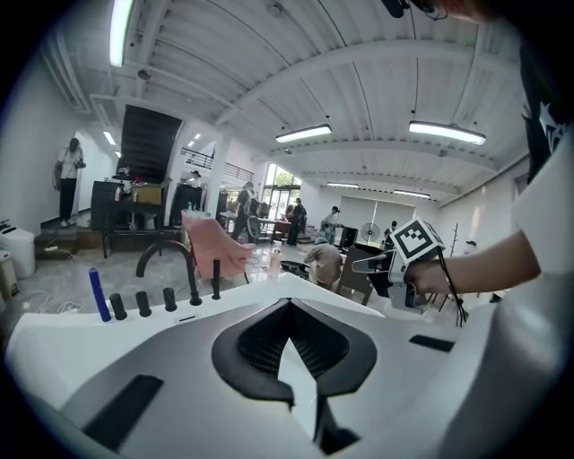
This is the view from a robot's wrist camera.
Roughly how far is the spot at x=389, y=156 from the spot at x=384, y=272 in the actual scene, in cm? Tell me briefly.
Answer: Straight line: 374 cm.
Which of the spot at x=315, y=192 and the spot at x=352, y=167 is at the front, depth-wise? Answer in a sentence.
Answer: The spot at x=352, y=167 sits closer.
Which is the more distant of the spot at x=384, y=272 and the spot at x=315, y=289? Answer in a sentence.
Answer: The spot at x=315, y=289 is the more distant one.
